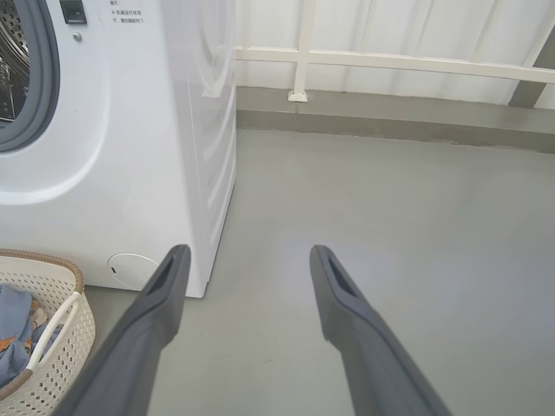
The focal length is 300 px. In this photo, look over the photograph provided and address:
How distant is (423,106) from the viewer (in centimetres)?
111.2

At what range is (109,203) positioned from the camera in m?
0.382

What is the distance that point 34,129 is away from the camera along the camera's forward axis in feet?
1.083

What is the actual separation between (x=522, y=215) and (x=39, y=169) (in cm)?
98.6

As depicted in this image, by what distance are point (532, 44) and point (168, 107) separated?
4.066 feet

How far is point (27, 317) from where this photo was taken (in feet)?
1.334

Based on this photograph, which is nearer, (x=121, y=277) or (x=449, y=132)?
(x=121, y=277)

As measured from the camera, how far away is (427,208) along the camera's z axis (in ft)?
2.579

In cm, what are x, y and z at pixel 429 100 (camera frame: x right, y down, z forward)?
(53.8, -38.6, 116.2)

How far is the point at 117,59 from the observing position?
269 millimetres

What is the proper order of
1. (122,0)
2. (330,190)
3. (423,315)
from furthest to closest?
(330,190) > (423,315) > (122,0)

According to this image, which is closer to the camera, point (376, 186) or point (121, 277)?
point (121, 277)

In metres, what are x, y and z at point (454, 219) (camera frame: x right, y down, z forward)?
(0.404, 0.027, 0.759)

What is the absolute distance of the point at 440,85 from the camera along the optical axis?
1156 mm

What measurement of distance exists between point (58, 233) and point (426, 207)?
77.2cm

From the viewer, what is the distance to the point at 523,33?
1009mm

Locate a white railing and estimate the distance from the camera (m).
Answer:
(431, 66), 1.012 m

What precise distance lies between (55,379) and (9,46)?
584 mm
